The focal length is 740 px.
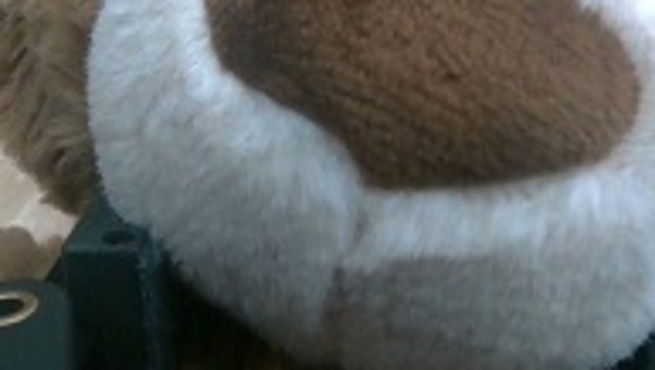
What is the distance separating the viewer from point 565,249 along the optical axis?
0.220ft

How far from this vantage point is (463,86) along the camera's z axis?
0.06 metres

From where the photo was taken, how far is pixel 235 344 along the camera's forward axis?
8.6 cm

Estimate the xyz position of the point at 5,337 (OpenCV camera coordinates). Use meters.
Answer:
(-0.030, 0.014, 0.067)

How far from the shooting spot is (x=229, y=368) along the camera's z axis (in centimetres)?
8.6

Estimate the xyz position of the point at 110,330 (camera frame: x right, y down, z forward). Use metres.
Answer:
(-0.023, 0.015, 0.076)

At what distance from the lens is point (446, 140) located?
6.5cm

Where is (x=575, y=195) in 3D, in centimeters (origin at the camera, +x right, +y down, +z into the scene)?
(2.2, 0.1, 6.6)

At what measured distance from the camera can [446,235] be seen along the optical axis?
0.221ft

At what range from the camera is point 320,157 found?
0.07m

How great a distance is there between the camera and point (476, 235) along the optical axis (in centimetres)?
6.7

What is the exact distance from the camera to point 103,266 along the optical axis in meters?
0.07
